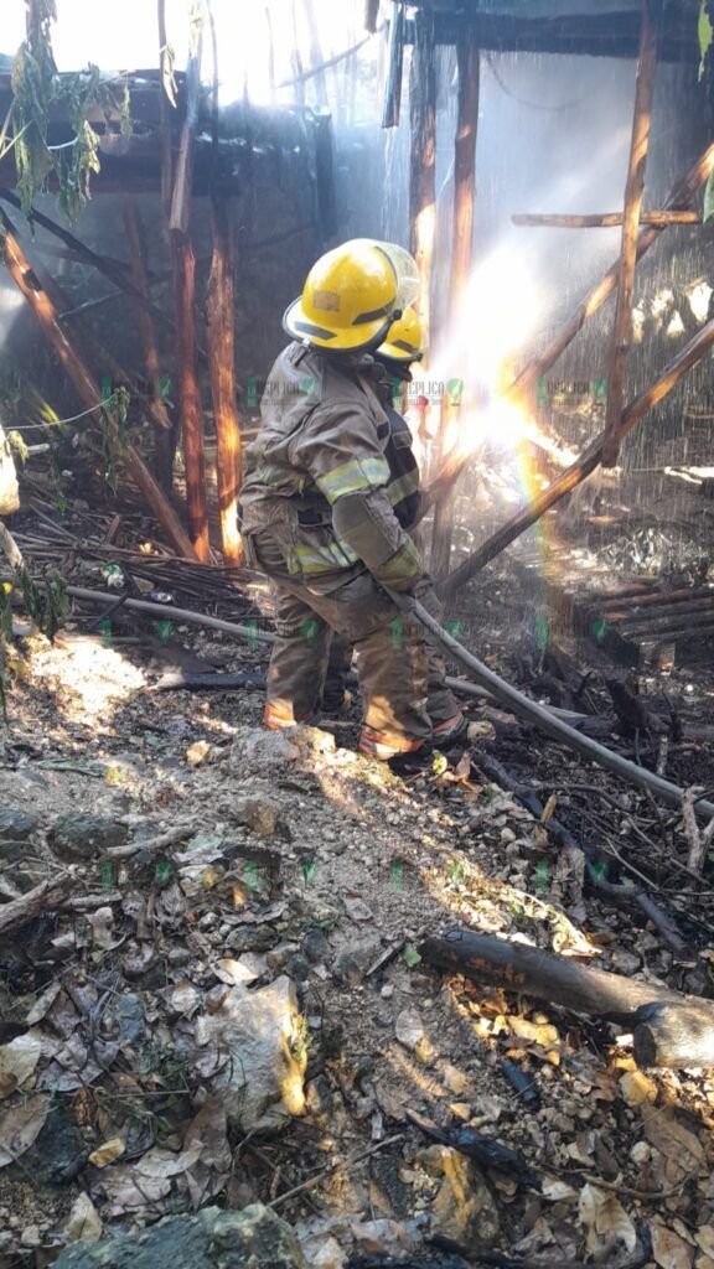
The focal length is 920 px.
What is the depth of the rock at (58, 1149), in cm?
222.7
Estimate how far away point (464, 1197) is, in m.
2.312
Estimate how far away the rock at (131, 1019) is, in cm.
257.6
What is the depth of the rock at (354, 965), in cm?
295.5
